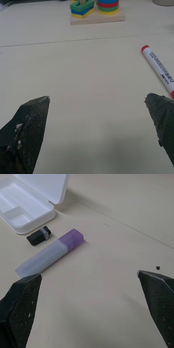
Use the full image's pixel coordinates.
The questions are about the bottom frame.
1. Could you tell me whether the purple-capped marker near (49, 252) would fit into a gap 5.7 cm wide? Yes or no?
Yes
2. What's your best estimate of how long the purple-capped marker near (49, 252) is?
~11.6 cm
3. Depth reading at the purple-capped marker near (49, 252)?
~21.7 cm
